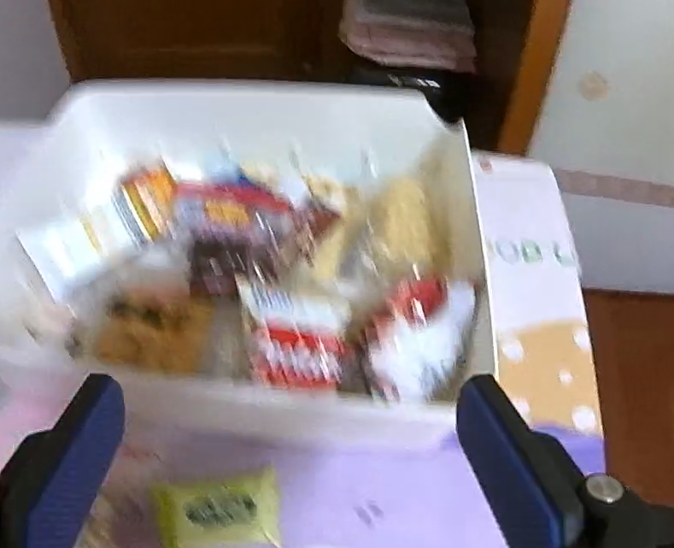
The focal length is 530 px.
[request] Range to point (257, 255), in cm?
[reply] 32.9
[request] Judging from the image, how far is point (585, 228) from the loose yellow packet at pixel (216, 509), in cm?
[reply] 99.3
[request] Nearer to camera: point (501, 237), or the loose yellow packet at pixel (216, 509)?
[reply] loose yellow packet at pixel (216, 509)
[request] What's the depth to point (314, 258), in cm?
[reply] 34.8
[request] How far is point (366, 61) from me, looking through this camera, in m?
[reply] 1.026
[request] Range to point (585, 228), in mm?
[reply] 1024
